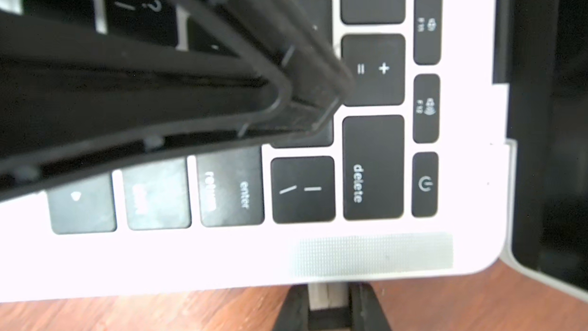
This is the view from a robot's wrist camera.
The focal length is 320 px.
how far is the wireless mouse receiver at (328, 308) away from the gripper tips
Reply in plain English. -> Distance from the fingertips to the wireless mouse receiver at (328, 308): 0.4 centimetres.
